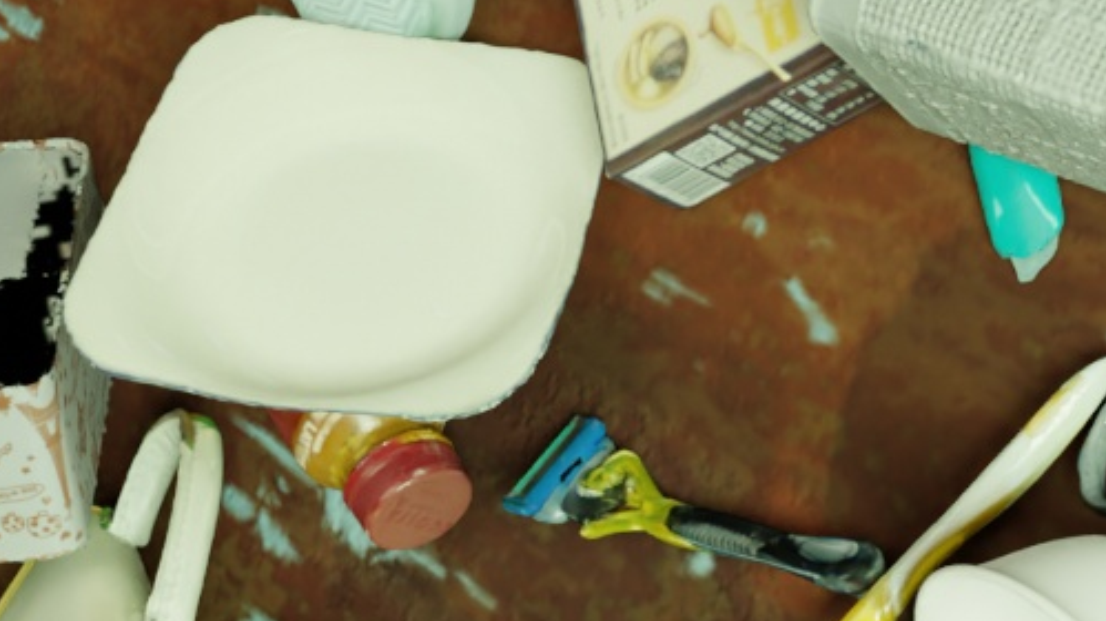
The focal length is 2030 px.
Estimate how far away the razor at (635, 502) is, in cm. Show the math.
Edges: (532, 461), (886, 571)
Real size parallel to the image plane ≈ 11.6 cm
Apparent size = √((886 - 532)² + (571 - 461)²) = 371 px
Depth = focal length × real size / apparent size = 2030 × 11.6 / 371 = 63.5 cm
